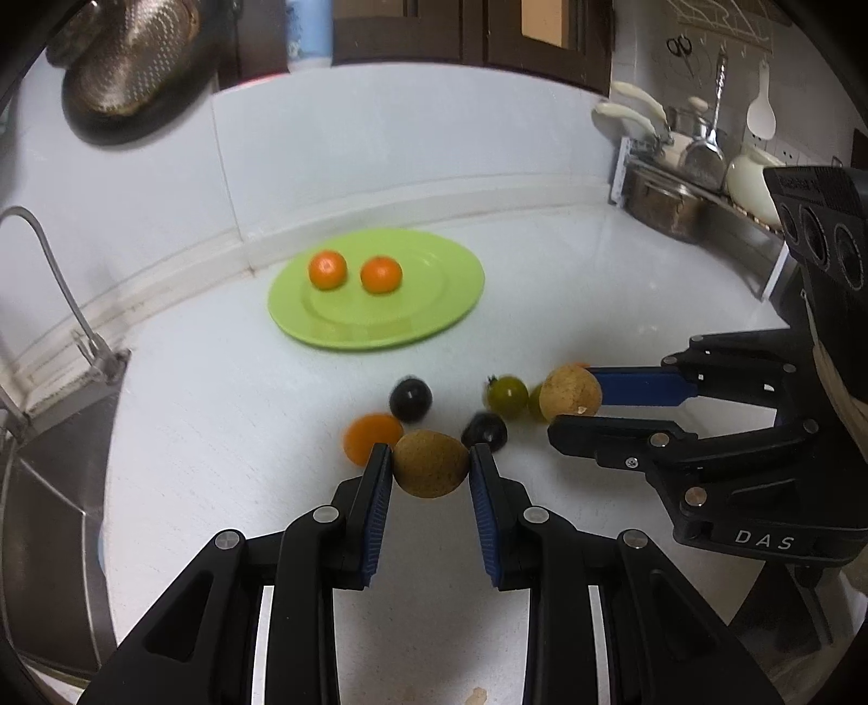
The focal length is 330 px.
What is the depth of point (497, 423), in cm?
19.2
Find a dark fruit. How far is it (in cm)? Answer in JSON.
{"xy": [411, 395], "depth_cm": 20.8}
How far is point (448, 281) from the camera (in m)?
0.324
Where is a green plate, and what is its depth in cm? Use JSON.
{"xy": [444, 277], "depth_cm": 33.1}
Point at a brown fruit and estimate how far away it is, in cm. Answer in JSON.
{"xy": [432, 463], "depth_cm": 10.8}
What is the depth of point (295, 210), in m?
0.369
